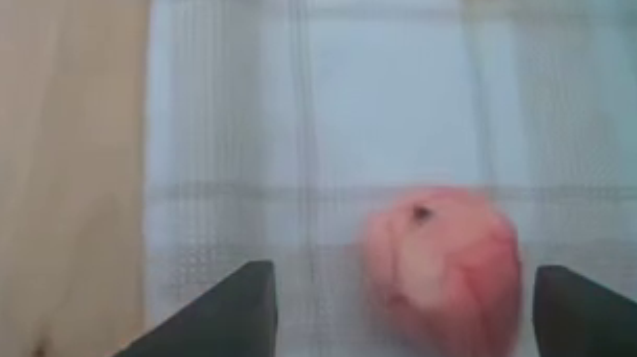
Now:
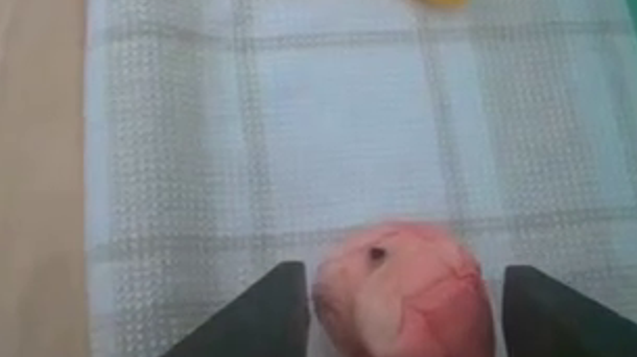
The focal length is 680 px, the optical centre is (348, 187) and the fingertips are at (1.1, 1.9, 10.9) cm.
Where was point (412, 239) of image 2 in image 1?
[453, 202]
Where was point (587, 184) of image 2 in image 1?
[610, 164]
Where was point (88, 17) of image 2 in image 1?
out of view
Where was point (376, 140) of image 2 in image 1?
[418, 110]
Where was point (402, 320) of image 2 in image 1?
[443, 273]
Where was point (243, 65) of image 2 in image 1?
[296, 33]
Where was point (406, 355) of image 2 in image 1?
[443, 306]
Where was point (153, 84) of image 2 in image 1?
[211, 44]
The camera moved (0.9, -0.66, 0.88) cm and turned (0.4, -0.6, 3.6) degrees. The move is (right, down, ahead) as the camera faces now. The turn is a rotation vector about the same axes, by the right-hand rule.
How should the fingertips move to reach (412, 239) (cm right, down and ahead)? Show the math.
In image 1: (453, 202)
Lens distortion: small
Corrected for the turn = (453, 202) rotated by (-0.4, 0.6, -3.6) degrees = (461, 200)
Disparity in x = 461 - 412 = 49 px
Pixels from centre = 461 - 348 = 113 px
Depth = (focal length * move right - pixels from centre * move ahead) / disparity = (680 * 0.9 - 113 * 0.88) / 49 = (612 - 99.44) / 49 = 512.56 / 49 = 10.5 cm
Right of the camera = (x - centre x) * depth / focal length = (412 - 348) * 10.5 / 680 = 1.0 cm
Down from the camera = (y - centre y) * depth / focal length = (239 - 187) * 10.5 / 680 = 0.8 cm
From the fingertips = (right, down, depth) - fingertips = (1.0, 0.8, 10.5) - (1.1, 1.9, 10.9) = (-0.1, -1.1, -0.4) cm
If I closed now, would that point be between the fingertips? maybe
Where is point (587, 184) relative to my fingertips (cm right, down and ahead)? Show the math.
In image 1: (610, 164)
Lens distortion: small
Corrected for the turn = (610, 164) rotated by (-0.4, 0.6, -3.6) degrees = (616, 152)
Disparity in y = 152 - 184 = -32 px
Pixels from centre = 152 - 187 = -35 px
Depth = (focal length * move down - pixels from centre * move ahead) / disparity = (680 * (-0.66) - (-35) * 0.88) / (-32) = (-448.8 - (-30.8)) / (-32) = -418 / (-32) = 13.1 cm
Right of the camera = (x - centre x) * depth / focal length = (587 - 348) * 13.1 / 680 = 4.6 cm
Down from the camera = (y - centre y) * depth / focal length = (184 - 187) * 13.1 / 680 = -0.1 cm
From the fingertips = (right, down, depth) - fingertips = (4.6, -0.1, 13.1) - (1.1, 1.9, 10.9) = (3.5, -2.0, 2.2) cm
If I closed now, would that point be between the fingertips? no
